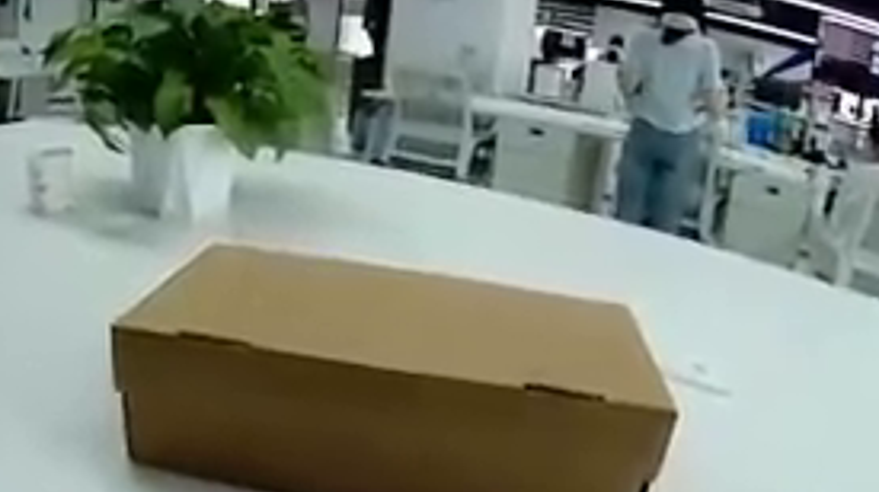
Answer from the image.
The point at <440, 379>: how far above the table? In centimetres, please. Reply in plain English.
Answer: It's 8.8 cm up.
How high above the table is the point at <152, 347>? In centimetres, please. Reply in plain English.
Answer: It's 7.9 cm up.
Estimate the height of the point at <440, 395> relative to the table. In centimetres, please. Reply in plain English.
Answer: Its height is 7.9 cm.
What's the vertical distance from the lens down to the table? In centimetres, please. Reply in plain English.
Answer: The camera is at 23.7 cm.
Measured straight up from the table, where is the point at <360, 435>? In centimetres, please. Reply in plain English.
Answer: It's 4.8 cm up.
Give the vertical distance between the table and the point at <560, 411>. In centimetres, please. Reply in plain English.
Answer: Its height is 8.1 cm.
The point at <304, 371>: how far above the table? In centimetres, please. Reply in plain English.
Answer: It's 8.0 cm up.
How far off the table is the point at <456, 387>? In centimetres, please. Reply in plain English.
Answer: Its height is 8.5 cm.
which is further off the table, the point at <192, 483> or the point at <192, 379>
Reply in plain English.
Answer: It's the point at <192, 379>.
